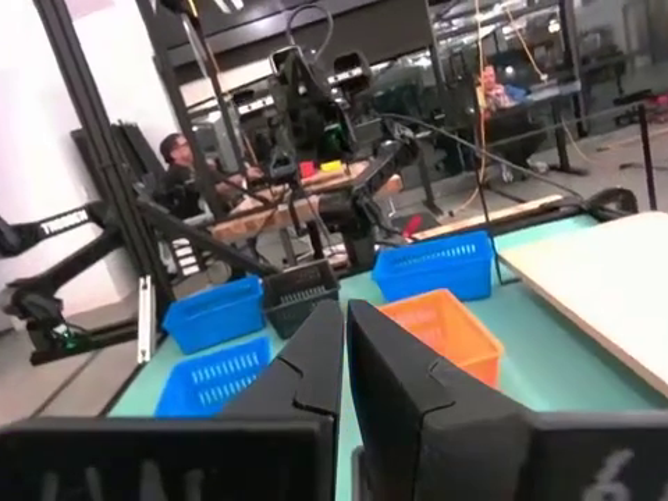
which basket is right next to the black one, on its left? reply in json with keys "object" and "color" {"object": "basket", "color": "blue"}
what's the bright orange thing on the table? It's a plastic basket with slotted sides.
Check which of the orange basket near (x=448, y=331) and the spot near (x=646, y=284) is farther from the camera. orange basket
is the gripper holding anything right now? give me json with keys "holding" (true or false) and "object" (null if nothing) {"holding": false, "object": null}
